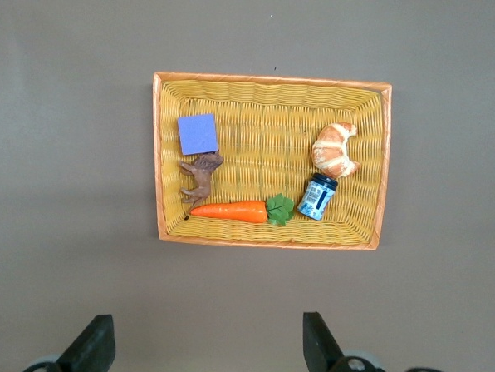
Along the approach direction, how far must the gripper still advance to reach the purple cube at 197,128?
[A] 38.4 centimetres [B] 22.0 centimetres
A
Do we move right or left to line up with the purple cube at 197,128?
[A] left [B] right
A
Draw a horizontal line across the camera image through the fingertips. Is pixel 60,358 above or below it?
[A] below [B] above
A
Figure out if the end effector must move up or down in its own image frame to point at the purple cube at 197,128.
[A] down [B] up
B
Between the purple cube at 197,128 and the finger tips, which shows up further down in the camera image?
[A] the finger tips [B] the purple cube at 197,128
A
